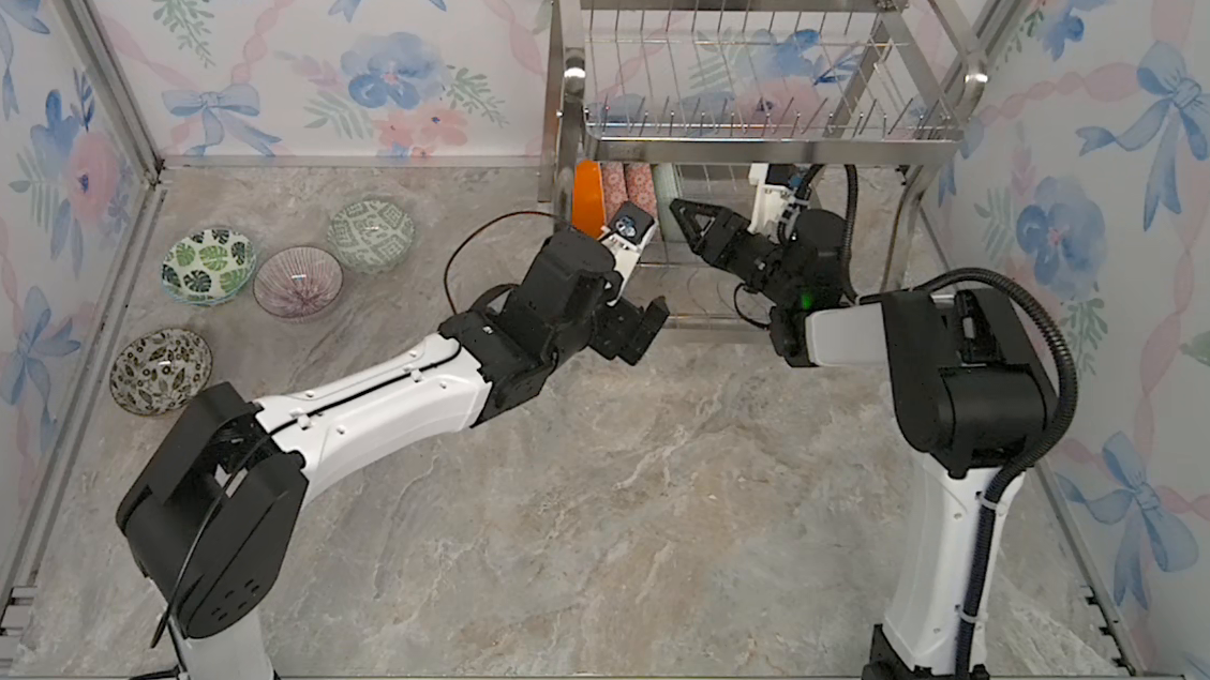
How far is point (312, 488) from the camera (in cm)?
48.8
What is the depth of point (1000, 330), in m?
0.610
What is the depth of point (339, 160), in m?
1.251
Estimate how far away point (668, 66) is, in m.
1.143
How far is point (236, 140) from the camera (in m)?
1.236
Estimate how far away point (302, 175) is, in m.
1.215
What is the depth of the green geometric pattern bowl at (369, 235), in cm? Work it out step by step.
Opposite edges: (340, 206), (398, 264)
Actual size: about 11.4 cm
Size in pixels = sqrt((398 - 340)^2 + (264 - 206)^2) = 82 px
Focal length: about 800 px
Depth = focal length * actual size / size in pixels = 800 * 11.4 / 82 = 111.2 cm
